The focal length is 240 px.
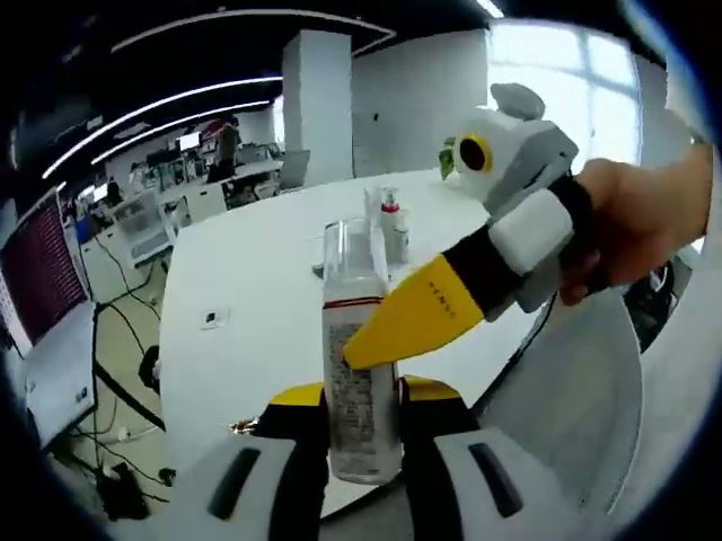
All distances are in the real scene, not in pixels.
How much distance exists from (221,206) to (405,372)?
239.9cm

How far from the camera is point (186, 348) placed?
0.336 m

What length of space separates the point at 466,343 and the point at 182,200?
97.77 inches

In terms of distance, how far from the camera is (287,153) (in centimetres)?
214.3

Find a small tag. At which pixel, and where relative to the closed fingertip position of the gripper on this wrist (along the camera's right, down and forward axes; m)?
[213, 320], offset (-0.302, 0.050, 0.277)

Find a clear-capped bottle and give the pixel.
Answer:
[359,373]

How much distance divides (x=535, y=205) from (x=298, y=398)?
122 mm

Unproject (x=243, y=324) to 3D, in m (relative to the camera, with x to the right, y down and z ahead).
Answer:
(-0.229, 0.100, 0.397)

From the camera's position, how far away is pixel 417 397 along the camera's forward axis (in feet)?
0.286

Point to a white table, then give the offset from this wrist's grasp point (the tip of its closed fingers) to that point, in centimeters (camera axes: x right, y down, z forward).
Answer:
(237, 282), offset (-30.2, -2.3, 38.4)

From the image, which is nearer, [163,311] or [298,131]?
[163,311]

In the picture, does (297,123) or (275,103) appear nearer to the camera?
(297,123)

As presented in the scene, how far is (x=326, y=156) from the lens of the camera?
9.355 ft

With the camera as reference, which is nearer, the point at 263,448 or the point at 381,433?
the point at 263,448

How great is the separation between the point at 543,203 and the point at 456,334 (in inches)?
2.25

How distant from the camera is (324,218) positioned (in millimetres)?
815

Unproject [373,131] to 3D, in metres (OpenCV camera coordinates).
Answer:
(0.134, -2.185, 3.271)

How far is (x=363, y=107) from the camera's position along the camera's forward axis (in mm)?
3190

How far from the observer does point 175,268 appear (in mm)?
574

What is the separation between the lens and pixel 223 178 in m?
2.028
